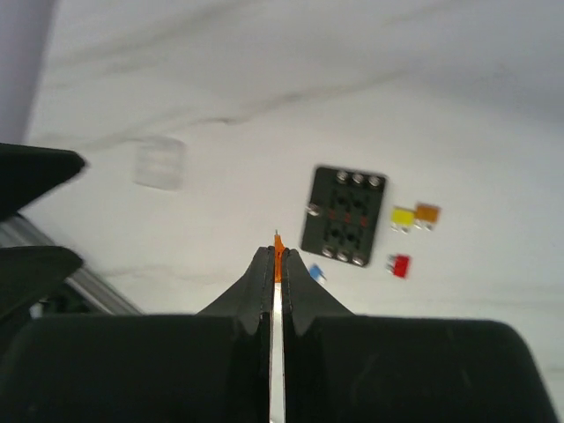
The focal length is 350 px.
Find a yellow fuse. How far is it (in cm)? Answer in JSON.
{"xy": [402, 216], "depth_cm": 30.6}
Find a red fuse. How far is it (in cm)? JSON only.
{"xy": [398, 263], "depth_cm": 30.9}
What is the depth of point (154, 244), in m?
0.443
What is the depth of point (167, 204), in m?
0.431
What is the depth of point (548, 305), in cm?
26.3
